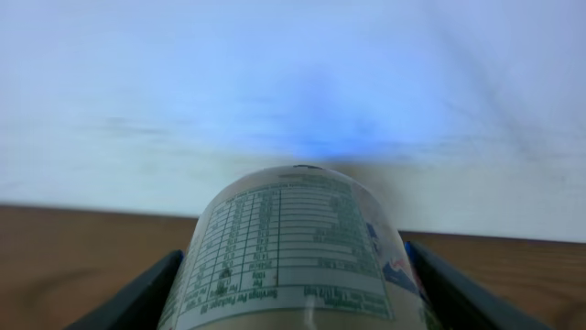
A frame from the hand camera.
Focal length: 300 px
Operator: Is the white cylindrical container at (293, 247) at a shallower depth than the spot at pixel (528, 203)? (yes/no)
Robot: yes
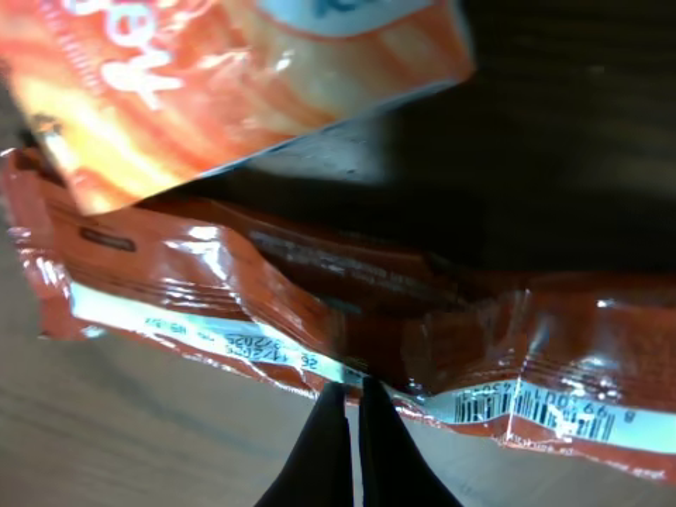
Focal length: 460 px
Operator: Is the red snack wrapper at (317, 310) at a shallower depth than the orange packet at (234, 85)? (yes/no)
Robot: no
